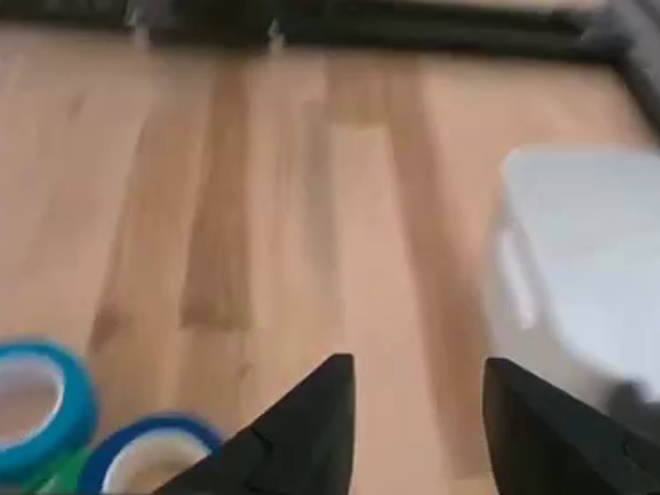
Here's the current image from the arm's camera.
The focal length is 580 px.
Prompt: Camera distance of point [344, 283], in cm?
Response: 34.0

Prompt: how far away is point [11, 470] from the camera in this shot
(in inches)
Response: 9.3

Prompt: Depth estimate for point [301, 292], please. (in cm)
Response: 33.4

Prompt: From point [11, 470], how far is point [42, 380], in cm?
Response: 4.7

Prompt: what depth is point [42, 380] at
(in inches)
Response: 10.8

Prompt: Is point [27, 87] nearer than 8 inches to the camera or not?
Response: No.

